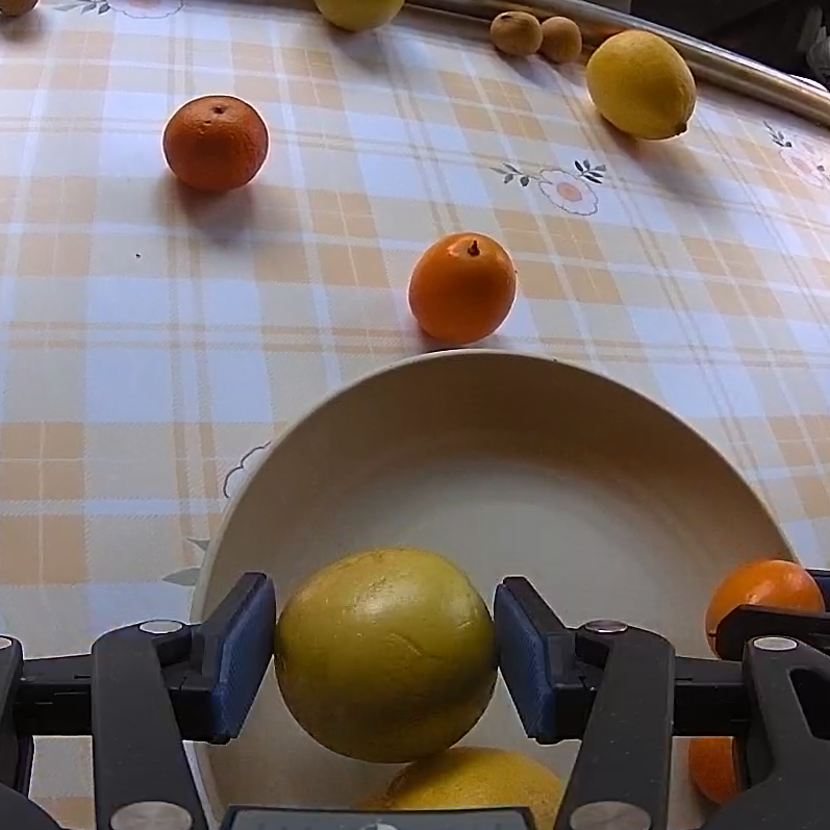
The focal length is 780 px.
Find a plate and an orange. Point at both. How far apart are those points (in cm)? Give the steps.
Plate: at (501, 462), depth ≈ 24.2 cm
Orange: at (460, 288), depth ≈ 24.6 cm
Difference across the image ≈ 5.6 cm
Depth difference = 24.6 − 24.2 = 0.4 cm
Distance = √(difference across the image² + depth difference²) = √(5.6² + 0.4²) = 5.6 cm
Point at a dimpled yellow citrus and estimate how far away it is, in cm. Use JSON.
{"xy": [385, 670], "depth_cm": 13.0}
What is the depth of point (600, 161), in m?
0.368
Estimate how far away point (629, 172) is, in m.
0.372
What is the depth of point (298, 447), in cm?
19.9
